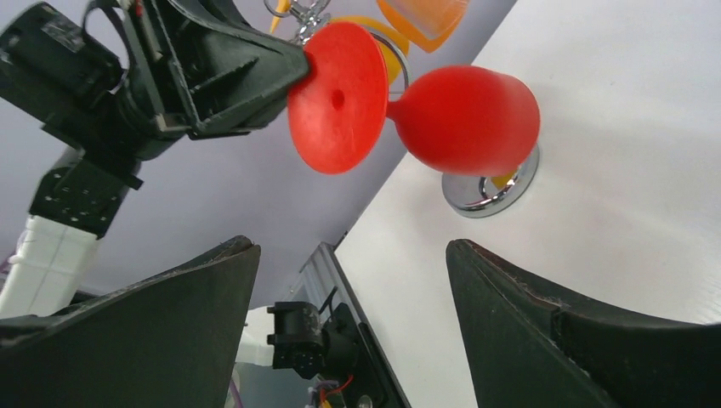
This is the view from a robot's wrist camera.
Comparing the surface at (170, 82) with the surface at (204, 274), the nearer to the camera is the surface at (204, 274).
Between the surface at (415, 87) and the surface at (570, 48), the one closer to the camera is the surface at (415, 87).
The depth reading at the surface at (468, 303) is 12.1 centimeters.
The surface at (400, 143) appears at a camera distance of 77.9 centimeters.
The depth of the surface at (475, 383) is 11.6 centimeters.
